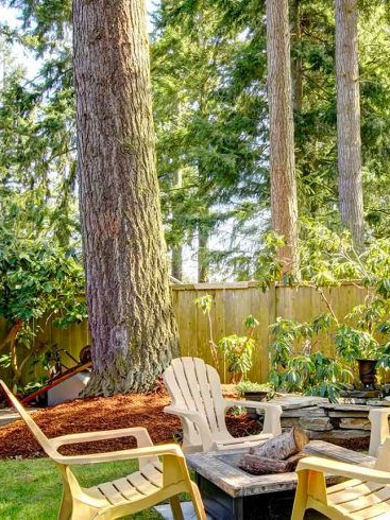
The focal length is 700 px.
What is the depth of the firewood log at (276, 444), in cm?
345.3
